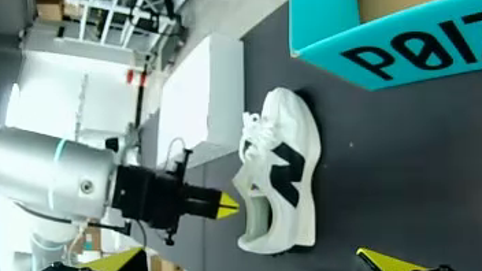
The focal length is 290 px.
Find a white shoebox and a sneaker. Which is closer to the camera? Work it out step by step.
White shoebox: at (203, 95), depth ≈ 66.2 cm
Sneaker: at (280, 151), depth ≈ 47.1 cm
Compare the depths: 47.1 < 66.2
Answer: sneaker
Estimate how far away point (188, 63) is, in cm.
78.4
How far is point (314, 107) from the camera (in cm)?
50.2
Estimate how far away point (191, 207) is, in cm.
41.2
